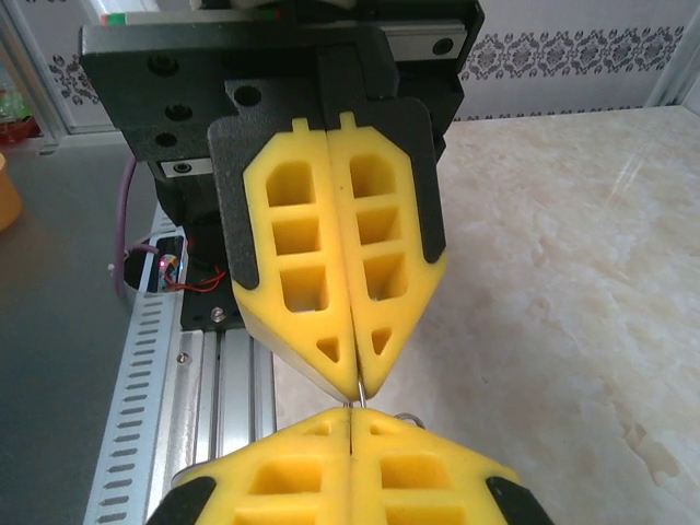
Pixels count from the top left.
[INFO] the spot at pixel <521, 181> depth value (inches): 22.2
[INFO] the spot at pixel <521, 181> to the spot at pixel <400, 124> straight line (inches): 20.2
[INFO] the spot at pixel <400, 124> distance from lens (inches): 4.0
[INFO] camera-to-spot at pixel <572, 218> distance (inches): 20.1
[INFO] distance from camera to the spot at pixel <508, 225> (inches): 19.7
